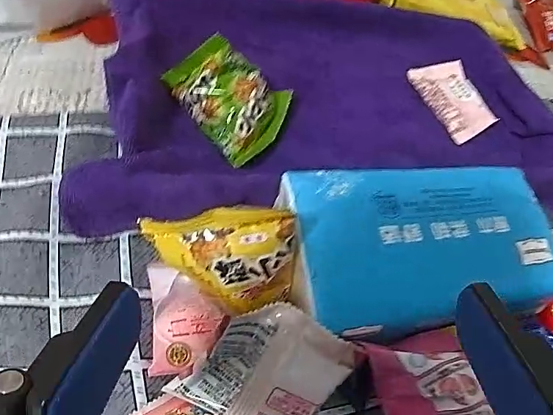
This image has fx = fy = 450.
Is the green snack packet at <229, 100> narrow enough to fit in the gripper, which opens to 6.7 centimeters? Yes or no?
Yes.
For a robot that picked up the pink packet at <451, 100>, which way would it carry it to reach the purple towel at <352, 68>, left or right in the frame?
Left.
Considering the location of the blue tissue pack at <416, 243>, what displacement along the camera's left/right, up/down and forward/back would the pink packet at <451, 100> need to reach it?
Left by 6.9 centimeters, down by 9.0 centimeters, back by 14.7 centimeters.
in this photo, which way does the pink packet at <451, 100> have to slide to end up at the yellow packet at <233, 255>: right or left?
Left.
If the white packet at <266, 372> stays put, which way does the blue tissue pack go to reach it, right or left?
Left.
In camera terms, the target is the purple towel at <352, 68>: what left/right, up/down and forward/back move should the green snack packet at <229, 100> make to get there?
Right by 8.8 centimeters, up by 4.4 centimeters, forward by 10.7 centimeters.
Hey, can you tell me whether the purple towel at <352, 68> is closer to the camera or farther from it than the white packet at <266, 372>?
Farther.
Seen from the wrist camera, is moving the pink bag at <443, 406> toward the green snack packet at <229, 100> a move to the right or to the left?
Left.
